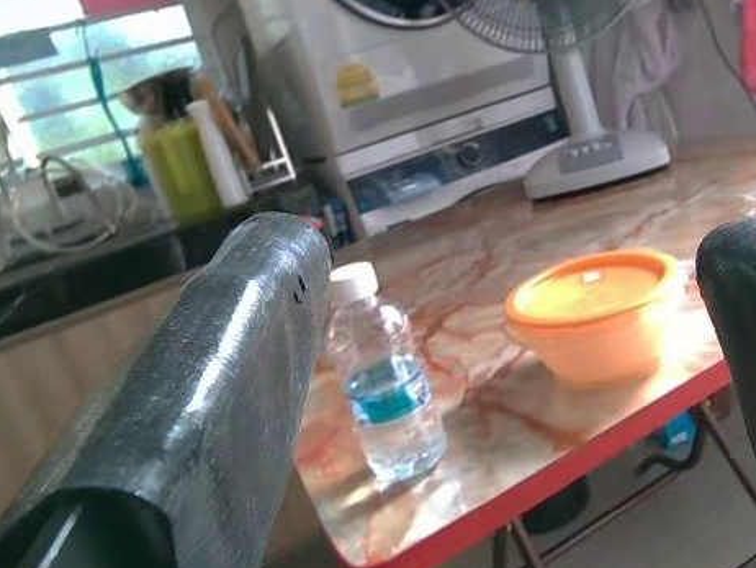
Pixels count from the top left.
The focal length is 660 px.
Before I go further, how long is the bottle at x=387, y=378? 14.4 centimeters.
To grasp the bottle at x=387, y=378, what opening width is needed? 5.2 centimeters.
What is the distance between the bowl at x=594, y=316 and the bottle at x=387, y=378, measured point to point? 13.9 centimeters.
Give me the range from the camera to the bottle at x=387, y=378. 41.4 centimeters.
